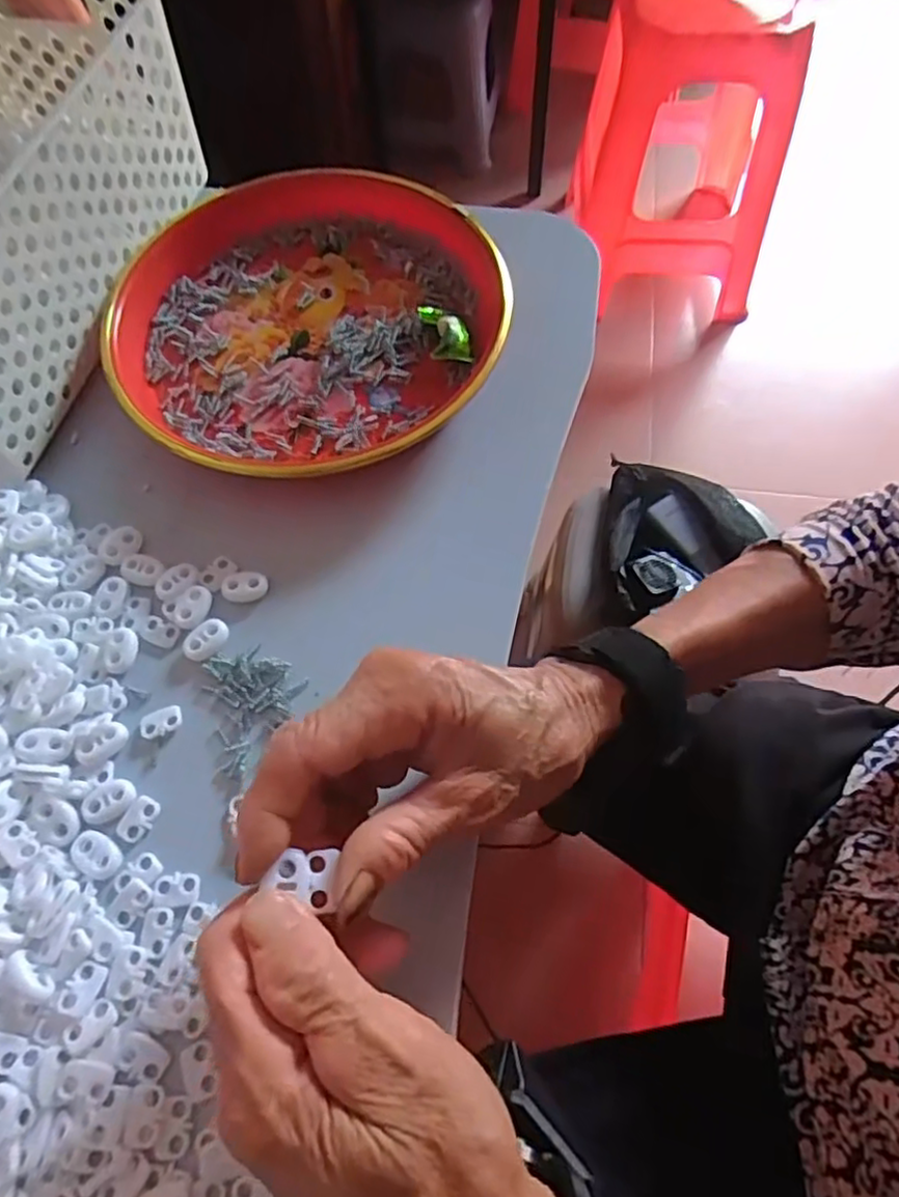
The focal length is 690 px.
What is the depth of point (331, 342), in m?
0.369
